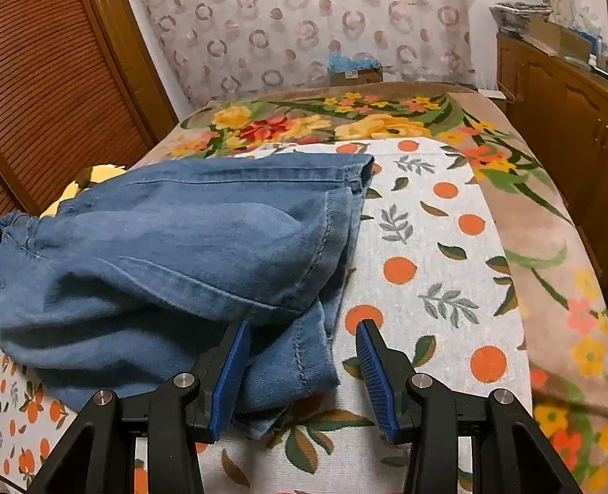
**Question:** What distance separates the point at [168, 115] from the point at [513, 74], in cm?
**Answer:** They're about 238.8 cm apart.

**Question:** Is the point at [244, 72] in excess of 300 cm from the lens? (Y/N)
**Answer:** N

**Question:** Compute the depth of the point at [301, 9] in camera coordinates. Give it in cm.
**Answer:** 136.0 cm, roughly.

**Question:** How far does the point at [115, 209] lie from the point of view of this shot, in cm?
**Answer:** I'd estimate 30.6 cm.

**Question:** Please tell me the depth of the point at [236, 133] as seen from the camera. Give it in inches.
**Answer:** 41.3 in.

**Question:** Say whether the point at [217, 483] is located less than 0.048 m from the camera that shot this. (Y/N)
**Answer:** N

